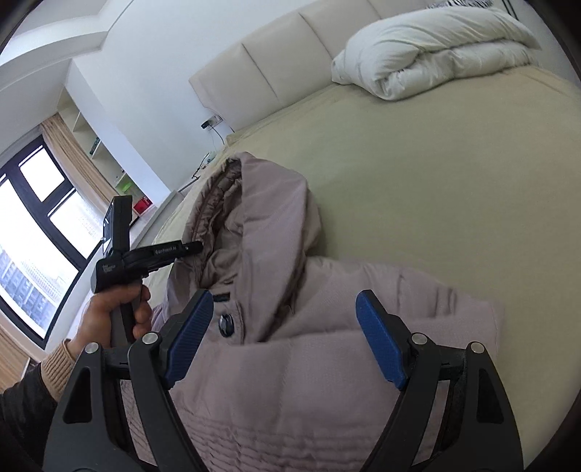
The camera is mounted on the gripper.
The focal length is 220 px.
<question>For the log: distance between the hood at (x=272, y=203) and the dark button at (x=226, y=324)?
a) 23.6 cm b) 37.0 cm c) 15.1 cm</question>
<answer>c</answer>
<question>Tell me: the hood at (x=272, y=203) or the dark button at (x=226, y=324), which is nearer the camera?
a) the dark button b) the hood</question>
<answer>a</answer>
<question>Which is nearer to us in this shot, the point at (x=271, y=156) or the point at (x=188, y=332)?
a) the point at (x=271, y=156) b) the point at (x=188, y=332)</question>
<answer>b</answer>
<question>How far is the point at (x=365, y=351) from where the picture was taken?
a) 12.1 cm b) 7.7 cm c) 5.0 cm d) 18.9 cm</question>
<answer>a</answer>
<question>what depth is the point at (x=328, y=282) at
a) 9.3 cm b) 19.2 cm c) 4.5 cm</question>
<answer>b</answer>
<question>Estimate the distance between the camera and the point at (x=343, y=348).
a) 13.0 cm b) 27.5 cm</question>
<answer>a</answer>
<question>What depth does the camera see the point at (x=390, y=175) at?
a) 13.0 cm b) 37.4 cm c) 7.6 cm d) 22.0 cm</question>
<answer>b</answer>
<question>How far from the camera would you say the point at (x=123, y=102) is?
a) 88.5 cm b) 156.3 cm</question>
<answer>b</answer>
